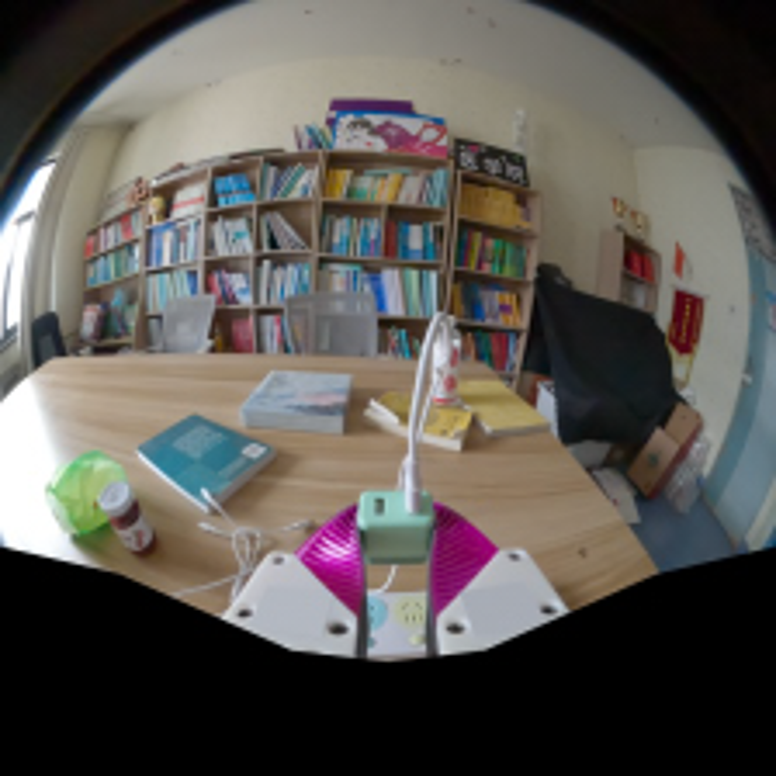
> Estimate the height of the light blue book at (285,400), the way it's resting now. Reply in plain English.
It stands 0.045 m high.
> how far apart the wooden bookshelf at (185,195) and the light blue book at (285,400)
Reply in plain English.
I get 2.057 m.
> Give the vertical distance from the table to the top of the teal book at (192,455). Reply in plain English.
Its top is 0.021 m up.
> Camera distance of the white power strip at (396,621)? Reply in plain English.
Maybe 0.215 m.
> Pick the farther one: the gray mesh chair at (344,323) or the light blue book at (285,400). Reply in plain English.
The gray mesh chair is the more distant one.
